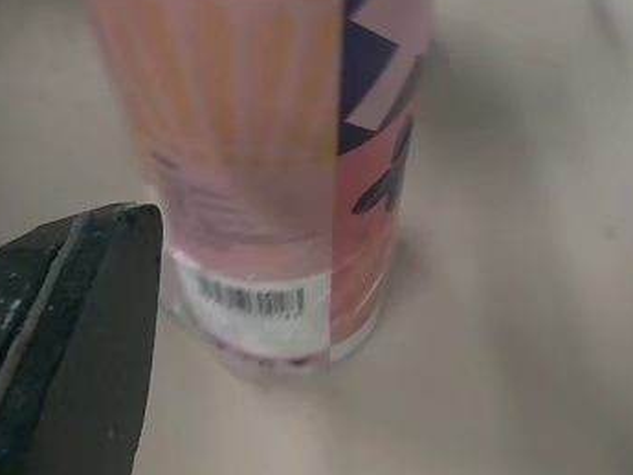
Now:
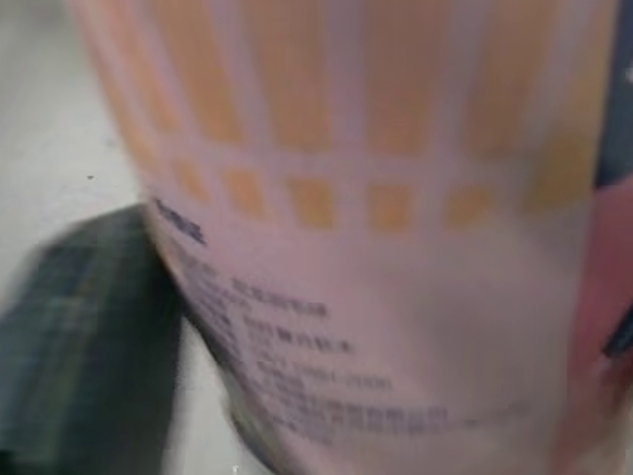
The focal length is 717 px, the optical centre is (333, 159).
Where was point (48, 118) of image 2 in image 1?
[13, 44]
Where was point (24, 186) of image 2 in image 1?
[1, 95]
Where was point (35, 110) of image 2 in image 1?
[2, 38]
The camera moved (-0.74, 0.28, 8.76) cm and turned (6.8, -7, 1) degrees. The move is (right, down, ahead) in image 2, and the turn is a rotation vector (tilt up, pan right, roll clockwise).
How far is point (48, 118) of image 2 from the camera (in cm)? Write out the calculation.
Match in image 1: (13, 44)
Lens distortion: small
With the camera's turn undone = (13, 44) rotated by (-6.8, 7, -1) degrees = (115, 138)
Shift in x = 115 − 48 = 67 px
Pixels from centre = 115 − 333 = -218 px
Depth = (focal length × move right − pixels from centre × move ahead) ÷ shift = (717 × (-0.74) − (-218) × 8.76) ÷ 67 = (-530.58 − (-1909.68)) ÷ 67 = 1379.1 ÷ 67 = 20.6 cm
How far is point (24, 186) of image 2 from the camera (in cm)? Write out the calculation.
Match in image 1: (1, 95)
Lens distortion: small
With the camera's turn undone = (1, 95) rotated by (-6.8, 7, -1) degrees = (103, 186)
Shift in x = 103 − 24 = 79 px
Pixels from centre = 103 − 333 = -230 px
Depth = (focal length × move right − pixels from centre × move ahead) ÷ shift = (717 × (-0.74) − (-230) × 8.76) ÷ 79 = (-530.58 − (-2014.8)) ÷ 79 = 1484.22 ÷ 79 = 18.8 cm
